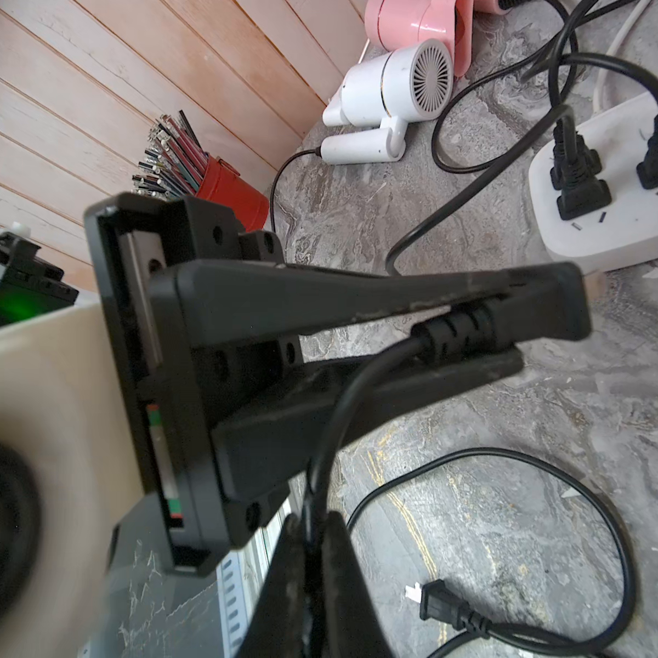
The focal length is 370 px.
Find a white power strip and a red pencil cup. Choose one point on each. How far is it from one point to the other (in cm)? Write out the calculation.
White power strip: pixel (657, 222), depth ≈ 20.7 cm
Red pencil cup: pixel (222, 188), depth ≈ 53.9 cm
Gap in the image plane ≈ 35.5 cm
Depth gap = 53.9 - 20.7 = 33.2 cm
Straight-line distance = sqrt(gap in the image plane^2 + depth gap^2) = sqrt(35.5^2 + 33.2^2) = 48.6 cm
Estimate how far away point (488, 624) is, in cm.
21.9
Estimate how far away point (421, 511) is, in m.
0.280
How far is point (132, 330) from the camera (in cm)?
8.9
